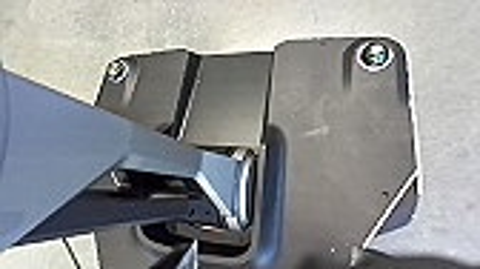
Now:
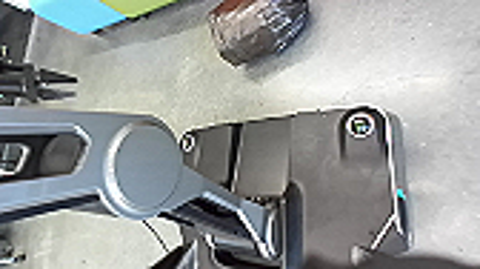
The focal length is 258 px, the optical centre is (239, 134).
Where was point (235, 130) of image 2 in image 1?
[193, 59]
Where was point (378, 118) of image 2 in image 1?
[397, 50]
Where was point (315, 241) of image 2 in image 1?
[303, 206]
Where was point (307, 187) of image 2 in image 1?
[294, 133]
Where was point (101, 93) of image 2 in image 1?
out of view
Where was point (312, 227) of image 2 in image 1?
[300, 186]
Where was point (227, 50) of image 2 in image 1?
out of view
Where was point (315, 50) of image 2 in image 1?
out of view
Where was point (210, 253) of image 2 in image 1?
[135, 224]
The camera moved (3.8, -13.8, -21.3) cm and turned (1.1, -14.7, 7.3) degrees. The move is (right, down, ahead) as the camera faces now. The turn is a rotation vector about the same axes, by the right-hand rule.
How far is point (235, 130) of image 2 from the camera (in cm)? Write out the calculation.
In image 1: (193, 59)
Lens distortion: small
Corrected for the turn = (193, 59) rotated by (-1.1, 14.7, -7.3) degrees = (251, 68)
Parallax in y = 68 − 130 = -62 px
Pixels from centre = 68 − 134 = -66 px
Depth = (focal length × move down − pixels from centre × move ahead) / parallax = (258 × (-13.8) − (-66) × (-21.3)) / (-62) = (-3560.4 − 1405.8) / (-62) = -4966.2 / (-62) = 80.1 cm
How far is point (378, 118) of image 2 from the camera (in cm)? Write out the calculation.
In image 1: (397, 50)
Lens distortion: small
Corrected for the turn = (397, 50) rotated by (-1.1, 14.7, -7.3) degrees = (490, 9)
Parallax in x = 490 − 378 = 112 px
Pixels from centre = 490 − 239 = 251 px
Depth = (focal length × move right − pixels from centre × move ahead) / parallax = (258 × 3.8 − 251 × (-21.3)) / 112 = (980.4 − (-5346.3)) / 112 = 6326.7 / 112 = 56.5 cm
